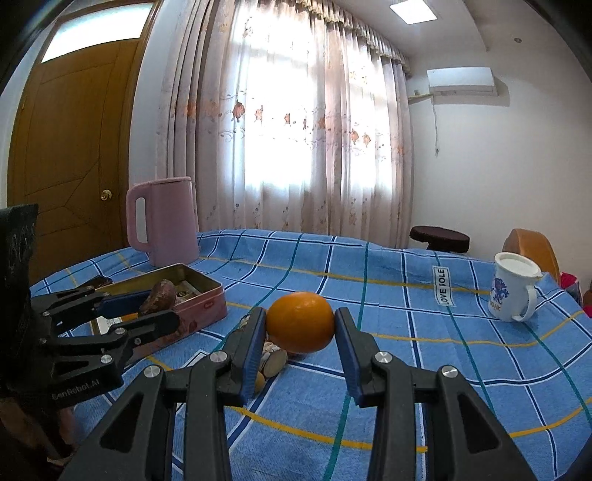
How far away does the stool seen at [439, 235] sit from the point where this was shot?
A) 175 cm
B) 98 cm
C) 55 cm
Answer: A
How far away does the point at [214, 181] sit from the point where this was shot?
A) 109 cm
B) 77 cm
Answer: A
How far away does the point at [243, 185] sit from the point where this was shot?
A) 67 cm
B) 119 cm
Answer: B
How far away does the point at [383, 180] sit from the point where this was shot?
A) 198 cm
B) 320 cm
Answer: A
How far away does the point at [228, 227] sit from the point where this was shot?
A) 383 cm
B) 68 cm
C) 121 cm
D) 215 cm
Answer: C
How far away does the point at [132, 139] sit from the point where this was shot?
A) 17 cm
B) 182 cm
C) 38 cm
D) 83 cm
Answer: D
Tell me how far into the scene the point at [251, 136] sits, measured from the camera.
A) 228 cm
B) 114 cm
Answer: B
